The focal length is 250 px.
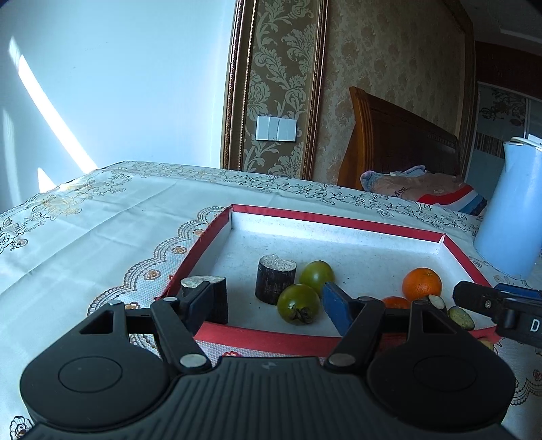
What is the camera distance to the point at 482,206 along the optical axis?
1.387m

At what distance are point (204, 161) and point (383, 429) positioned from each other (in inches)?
34.95

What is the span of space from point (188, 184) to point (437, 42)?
7.337 ft

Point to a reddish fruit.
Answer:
(395, 302)

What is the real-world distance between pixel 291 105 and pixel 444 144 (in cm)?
161.3

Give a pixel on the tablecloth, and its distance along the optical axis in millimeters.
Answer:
(85,237), 269 millimeters

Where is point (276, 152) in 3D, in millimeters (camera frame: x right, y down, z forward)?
(31, -279, 942)

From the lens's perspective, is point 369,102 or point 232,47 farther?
point 369,102

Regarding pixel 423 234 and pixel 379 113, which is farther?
pixel 379 113

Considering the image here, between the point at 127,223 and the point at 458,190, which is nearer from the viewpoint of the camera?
the point at 127,223

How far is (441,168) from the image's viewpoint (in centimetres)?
167.8

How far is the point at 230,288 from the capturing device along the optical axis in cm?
22.9

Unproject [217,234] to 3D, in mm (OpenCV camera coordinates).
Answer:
(-57, 10, 285)

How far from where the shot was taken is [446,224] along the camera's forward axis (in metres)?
0.449

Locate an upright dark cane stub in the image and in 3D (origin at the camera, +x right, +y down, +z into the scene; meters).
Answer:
(275,278), at (0.006, 0.044, 0.208)

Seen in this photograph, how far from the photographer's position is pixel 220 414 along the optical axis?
0.136 ft

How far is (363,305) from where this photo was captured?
0.100 meters

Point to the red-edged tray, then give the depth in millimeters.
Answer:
[268,338], 153 millimeters

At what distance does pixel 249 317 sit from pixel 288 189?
36.2 cm

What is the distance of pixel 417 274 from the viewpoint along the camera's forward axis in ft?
0.705

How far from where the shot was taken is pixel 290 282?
0.212 meters
